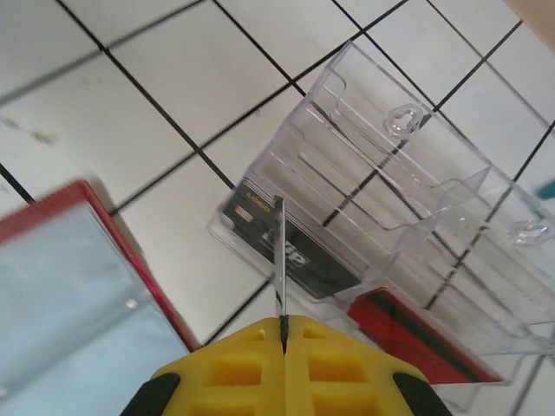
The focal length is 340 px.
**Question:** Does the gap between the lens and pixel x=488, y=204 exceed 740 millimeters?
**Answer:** no

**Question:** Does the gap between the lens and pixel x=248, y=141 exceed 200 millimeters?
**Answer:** yes

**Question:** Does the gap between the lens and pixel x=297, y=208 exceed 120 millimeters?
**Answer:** yes

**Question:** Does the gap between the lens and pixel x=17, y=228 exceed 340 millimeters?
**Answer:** no

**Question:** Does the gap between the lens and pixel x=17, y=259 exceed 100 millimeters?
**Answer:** yes

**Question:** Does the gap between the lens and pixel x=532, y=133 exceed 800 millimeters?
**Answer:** no

